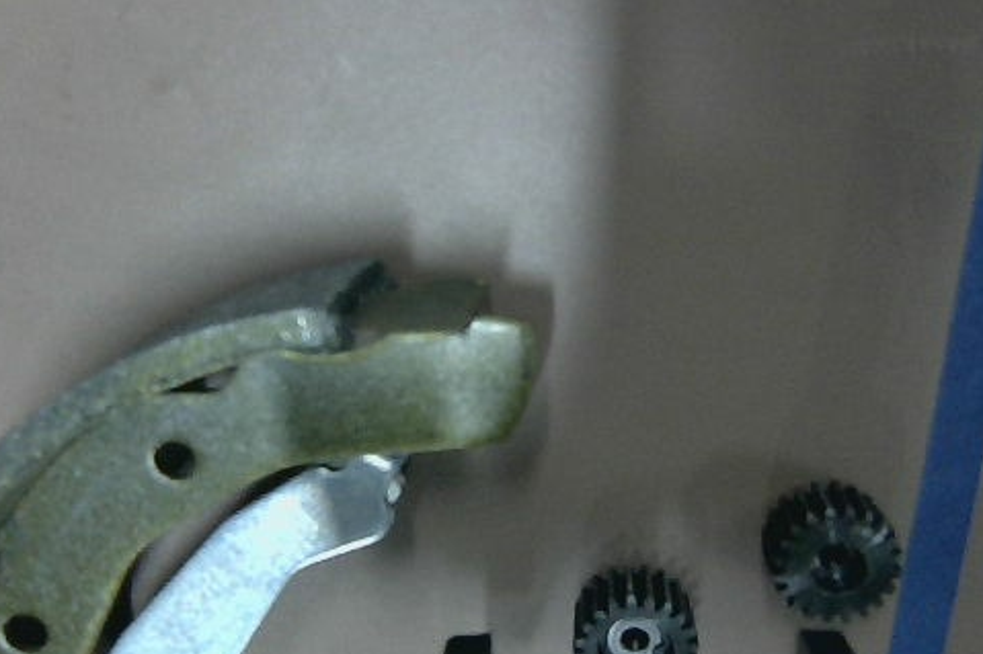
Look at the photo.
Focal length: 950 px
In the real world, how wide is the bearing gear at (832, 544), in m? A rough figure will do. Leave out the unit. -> 0.02
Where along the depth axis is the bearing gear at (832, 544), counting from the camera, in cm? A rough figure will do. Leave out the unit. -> 16
